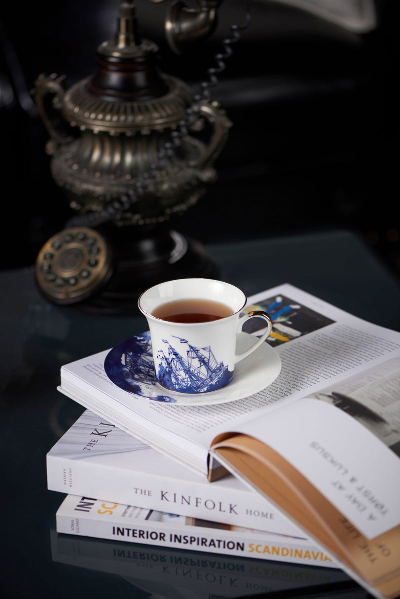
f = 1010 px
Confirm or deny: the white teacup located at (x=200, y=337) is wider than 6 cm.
yes
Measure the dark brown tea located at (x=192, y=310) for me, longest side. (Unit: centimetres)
Around 7.1 cm, longest side.
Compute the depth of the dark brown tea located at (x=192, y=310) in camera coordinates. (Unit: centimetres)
Around 90.4 cm.
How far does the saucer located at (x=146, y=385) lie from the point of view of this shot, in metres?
Close to 0.881 m.
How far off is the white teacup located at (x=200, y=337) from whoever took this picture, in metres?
0.852 m, roughly.
